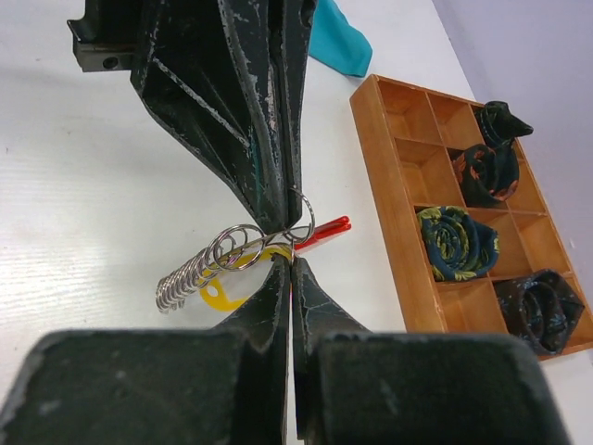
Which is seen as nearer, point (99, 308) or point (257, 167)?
point (257, 167)

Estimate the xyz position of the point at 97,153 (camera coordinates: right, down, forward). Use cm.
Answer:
(-16.5, -5.8, 29.8)

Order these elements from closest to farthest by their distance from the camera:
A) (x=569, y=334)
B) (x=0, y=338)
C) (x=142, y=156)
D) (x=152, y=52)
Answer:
(x=152, y=52) → (x=0, y=338) → (x=142, y=156) → (x=569, y=334)

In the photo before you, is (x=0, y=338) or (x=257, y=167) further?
(x=0, y=338)

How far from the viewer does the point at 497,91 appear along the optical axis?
0.602 meters

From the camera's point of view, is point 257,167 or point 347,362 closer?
point 347,362

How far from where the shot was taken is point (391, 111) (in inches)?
19.24

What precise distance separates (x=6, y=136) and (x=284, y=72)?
264 millimetres

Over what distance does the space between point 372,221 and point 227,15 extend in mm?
324

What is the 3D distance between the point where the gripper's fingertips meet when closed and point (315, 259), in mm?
205

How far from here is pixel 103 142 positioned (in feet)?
0.996

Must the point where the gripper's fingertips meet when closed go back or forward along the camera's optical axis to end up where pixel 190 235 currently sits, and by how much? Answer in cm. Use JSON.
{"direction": "forward", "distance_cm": 15.7}

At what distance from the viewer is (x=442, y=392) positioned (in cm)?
3.0

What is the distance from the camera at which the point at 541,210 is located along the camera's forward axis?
489 millimetres

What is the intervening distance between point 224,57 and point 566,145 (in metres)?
0.572

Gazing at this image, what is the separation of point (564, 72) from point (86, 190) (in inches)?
24.70

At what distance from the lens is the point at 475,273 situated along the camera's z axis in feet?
1.136

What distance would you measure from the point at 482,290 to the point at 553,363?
0.568 feet

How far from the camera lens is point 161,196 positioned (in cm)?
30.8

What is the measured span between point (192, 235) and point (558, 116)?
54.5 centimetres

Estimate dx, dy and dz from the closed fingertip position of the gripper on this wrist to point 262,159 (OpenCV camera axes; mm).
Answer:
(-10, -40, -20)

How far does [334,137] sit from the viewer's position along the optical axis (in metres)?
0.428

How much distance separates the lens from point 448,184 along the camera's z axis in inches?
16.85

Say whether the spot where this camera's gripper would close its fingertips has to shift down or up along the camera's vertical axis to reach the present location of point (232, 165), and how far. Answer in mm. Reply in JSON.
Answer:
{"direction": "up", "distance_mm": 40}

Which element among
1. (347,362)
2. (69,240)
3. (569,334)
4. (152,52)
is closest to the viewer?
(347,362)

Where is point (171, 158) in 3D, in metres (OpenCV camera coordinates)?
(-0.112, -0.059, 0.325)

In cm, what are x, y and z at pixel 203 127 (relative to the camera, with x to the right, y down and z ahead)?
(-3.8, -3.9, 14.7)
